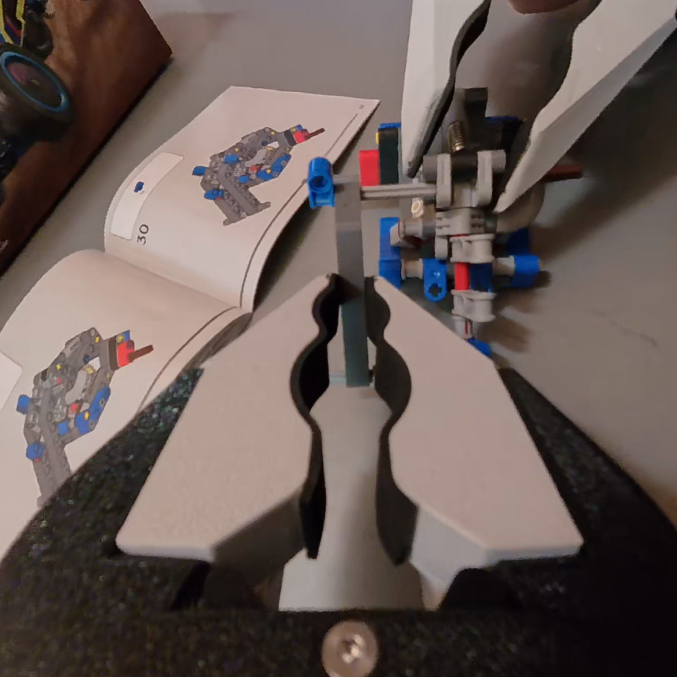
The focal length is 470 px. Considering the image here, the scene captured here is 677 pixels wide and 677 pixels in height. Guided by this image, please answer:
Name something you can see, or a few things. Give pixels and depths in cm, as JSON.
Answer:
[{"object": "dark grey beam", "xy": [351, 249], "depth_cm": 13.9}, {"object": "open instruction booklet", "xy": [135, 315], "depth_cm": 20.5}, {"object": "thin axle", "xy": [391, 190], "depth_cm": 14.5}]

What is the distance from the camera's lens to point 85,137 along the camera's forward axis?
0.936 feet

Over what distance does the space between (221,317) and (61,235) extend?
0.140m

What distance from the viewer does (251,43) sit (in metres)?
0.300

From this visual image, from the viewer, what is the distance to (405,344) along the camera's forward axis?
0.103 m

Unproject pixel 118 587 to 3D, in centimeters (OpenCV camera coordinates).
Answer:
(-2.8, 3.1, 6.1)

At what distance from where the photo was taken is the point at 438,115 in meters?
0.135

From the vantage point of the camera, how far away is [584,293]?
0.165 metres

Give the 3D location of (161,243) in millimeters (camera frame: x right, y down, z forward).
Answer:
(-85, -47, 229)

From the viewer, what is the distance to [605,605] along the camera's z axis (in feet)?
0.189

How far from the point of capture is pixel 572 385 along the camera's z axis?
0.153 m

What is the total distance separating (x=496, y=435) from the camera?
81mm
